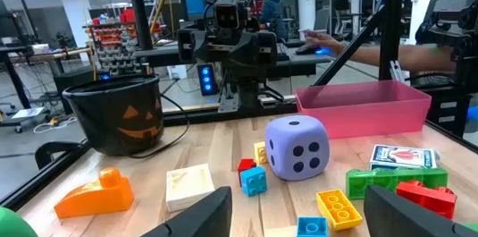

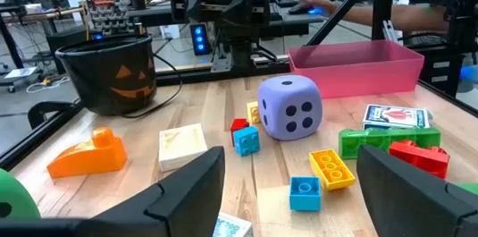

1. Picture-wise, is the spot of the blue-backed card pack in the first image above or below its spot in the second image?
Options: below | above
below
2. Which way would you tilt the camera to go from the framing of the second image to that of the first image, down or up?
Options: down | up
up
